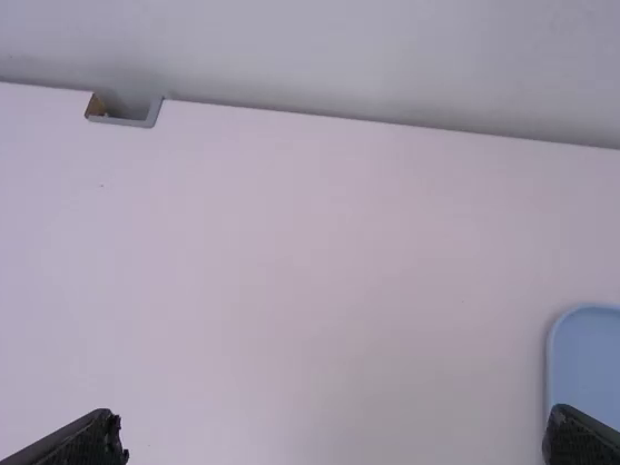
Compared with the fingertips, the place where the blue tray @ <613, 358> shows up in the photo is higher.
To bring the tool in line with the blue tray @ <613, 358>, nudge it right.
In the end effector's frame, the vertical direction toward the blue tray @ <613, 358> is down.
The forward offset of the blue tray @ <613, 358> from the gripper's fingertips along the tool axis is 17.0 cm.
